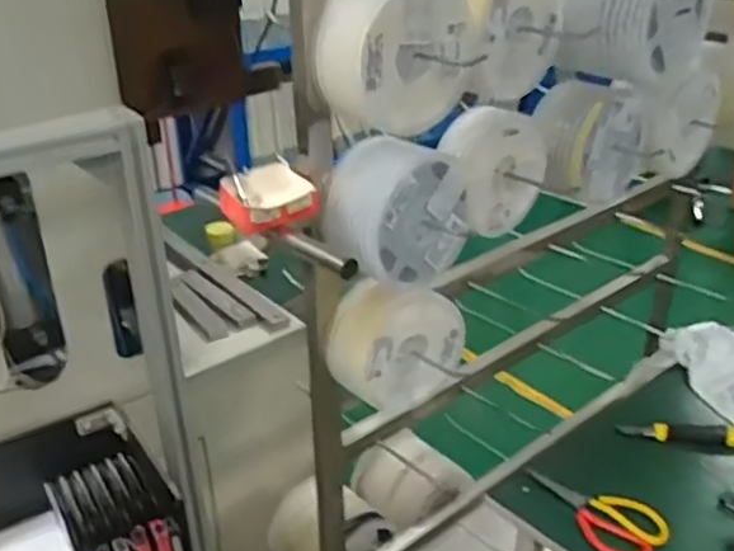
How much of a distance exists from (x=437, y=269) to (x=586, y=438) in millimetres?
413

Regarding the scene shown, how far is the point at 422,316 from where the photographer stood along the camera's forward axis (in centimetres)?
104.6

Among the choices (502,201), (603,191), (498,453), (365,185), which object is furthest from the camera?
(498,453)

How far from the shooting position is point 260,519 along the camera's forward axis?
1589mm

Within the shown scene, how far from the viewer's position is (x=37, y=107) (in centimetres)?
135.4

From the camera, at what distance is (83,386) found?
4.040 ft

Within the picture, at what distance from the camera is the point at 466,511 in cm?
149.1

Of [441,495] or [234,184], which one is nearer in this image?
[234,184]

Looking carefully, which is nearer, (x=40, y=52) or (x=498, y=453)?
(x=40, y=52)

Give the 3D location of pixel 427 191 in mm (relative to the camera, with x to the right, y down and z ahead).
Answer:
(73, -103, 950)

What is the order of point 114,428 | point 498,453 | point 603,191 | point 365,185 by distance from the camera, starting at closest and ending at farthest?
point 365,185 < point 114,428 < point 603,191 < point 498,453

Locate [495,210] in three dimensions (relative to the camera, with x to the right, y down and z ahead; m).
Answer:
(0.184, -0.094, 1.119)

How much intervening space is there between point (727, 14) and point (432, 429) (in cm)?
100.0

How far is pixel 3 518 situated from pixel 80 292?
0.34 m

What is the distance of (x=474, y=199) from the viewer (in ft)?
3.46

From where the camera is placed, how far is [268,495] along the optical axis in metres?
1.58

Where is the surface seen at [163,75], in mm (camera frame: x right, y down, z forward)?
(-350, -344, 1320)

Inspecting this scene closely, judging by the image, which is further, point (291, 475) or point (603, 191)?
point (291, 475)

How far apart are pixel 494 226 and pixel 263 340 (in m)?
0.57

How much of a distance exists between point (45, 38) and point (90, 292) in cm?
46.8

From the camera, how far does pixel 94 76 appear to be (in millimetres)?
1118

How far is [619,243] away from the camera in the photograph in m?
1.90

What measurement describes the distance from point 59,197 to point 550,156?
2.343ft
